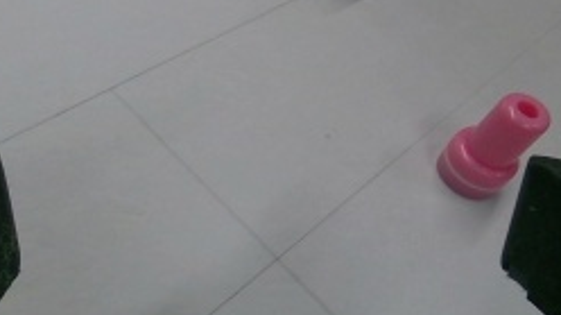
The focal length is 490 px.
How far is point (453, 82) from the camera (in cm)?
22.3
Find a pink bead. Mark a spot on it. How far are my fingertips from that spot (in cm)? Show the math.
Where the fingertips would meet: at (250, 191), depth ≈ 10.8 cm
Pink bead: at (480, 157), depth ≈ 17.6 cm
Ahead = object depth - fingertip depth = 17.6 - 10.8 = 6.8 cm
Right of the fingertips ≈ 8.6 cm
Down from the fingertips ≈ -1.5 cm
Distance = √(ahead² + right² + down²) = √(6.8² + 8.6² + (-1.5)²) = 11.1 cm
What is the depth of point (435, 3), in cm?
25.3
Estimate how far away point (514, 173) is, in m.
0.179
